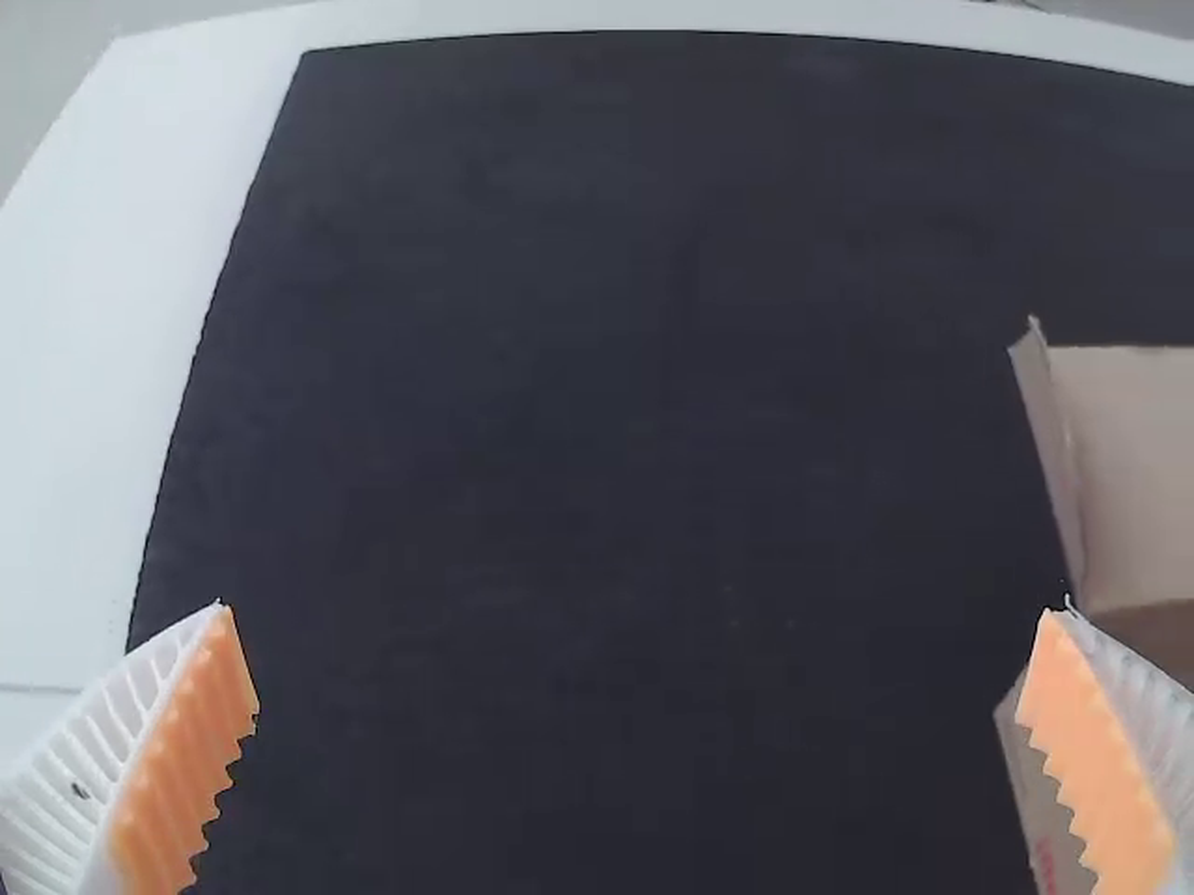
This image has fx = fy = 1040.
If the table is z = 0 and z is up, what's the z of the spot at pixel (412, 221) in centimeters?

0.0cm

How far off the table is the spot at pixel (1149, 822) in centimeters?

30.0cm

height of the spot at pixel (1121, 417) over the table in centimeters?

11.1cm

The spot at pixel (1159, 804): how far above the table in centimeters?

30.1cm

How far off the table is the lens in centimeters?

38.8cm

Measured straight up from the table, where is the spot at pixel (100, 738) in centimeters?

29.2cm

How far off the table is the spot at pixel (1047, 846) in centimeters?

1.7cm

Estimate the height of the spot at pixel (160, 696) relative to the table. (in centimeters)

28.9cm

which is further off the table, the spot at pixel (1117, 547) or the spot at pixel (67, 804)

the spot at pixel (67, 804)

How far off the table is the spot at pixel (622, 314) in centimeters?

0.0cm

